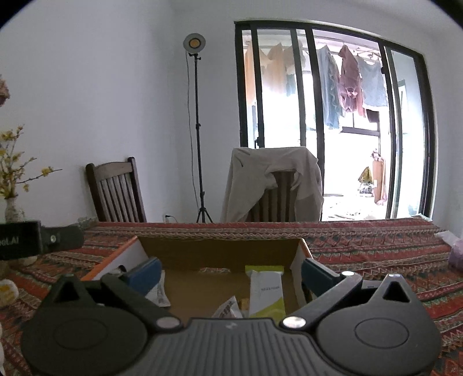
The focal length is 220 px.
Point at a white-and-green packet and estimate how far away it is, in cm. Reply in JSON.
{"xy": [266, 292], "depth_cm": 26.2}
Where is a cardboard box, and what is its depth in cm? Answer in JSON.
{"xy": [220, 254], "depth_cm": 40.0}
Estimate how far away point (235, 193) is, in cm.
119.2
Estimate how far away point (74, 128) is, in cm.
68.6
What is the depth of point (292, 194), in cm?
114.2
